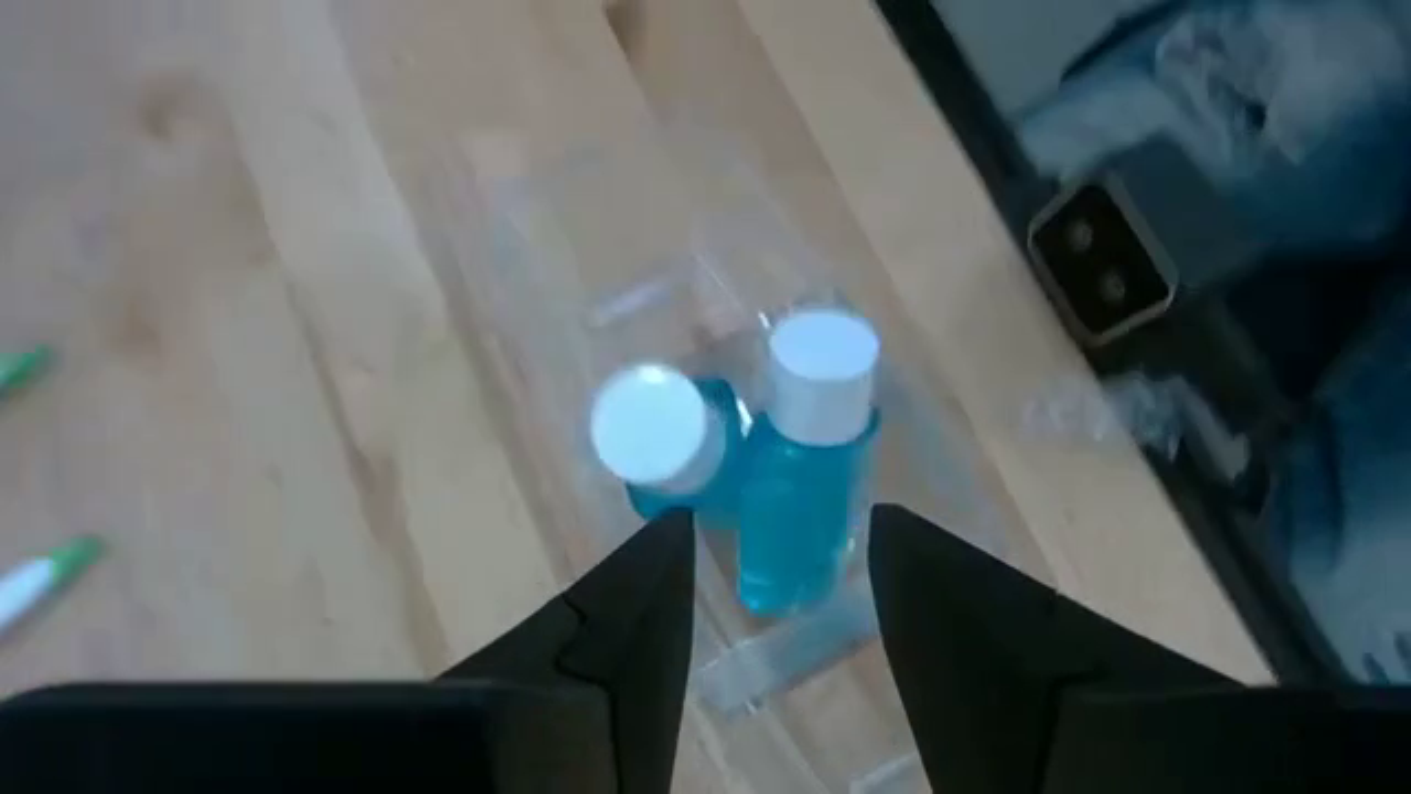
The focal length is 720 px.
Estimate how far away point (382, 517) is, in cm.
22.5
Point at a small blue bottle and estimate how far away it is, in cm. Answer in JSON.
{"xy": [816, 428], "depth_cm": 14.3}
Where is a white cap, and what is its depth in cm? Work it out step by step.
Position in the image: (653, 422)
Edges: (614, 473), (698, 389)
Span in the image = √((698 - 614)² + (473 - 389)²) = 119 px
Physical span ≈ 2.2 cm
Distance = focal length × physical span / span in the image = 720 × 2.2 / 119 = 13.3 cm
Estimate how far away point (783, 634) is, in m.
0.215
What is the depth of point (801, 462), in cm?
14.6
